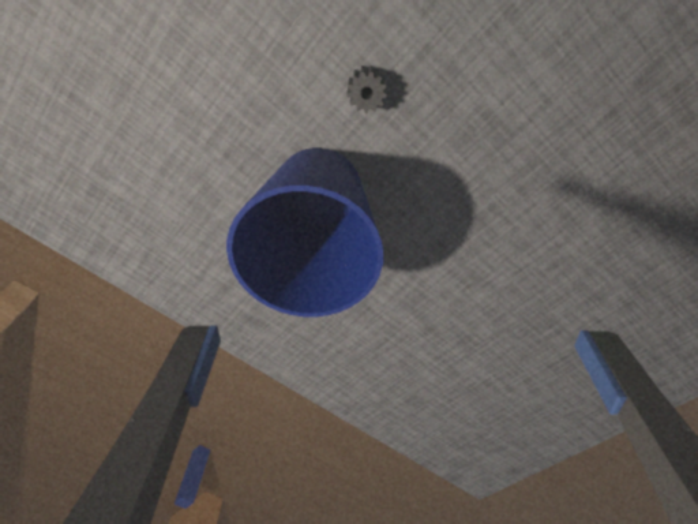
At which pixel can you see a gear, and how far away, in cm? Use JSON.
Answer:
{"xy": [367, 96], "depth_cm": 26.9}

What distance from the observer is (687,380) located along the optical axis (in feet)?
1.352

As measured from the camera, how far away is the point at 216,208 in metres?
0.328

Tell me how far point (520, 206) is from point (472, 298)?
0.283ft

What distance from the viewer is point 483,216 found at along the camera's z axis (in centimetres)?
32.4

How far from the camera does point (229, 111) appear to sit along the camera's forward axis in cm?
28.8

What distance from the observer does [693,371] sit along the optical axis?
40.6 centimetres

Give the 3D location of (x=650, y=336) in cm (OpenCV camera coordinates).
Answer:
(25.9, 6.4, 38.4)

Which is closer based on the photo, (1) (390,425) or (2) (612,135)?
(2) (612,135)

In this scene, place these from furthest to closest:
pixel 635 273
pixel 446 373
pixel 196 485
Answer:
pixel 196 485, pixel 446 373, pixel 635 273

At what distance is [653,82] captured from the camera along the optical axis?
270 millimetres

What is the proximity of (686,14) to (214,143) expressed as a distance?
289 mm

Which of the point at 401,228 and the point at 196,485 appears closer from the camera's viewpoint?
the point at 401,228

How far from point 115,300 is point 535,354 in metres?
1.588

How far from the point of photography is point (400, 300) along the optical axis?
1.216ft

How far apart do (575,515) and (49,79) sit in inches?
112.96

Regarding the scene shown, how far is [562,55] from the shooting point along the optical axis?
26.3cm

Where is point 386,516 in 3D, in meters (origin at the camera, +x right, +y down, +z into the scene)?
(0.202, 1.373, 2.416)

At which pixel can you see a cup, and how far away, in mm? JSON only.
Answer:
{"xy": [307, 238], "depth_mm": 315}
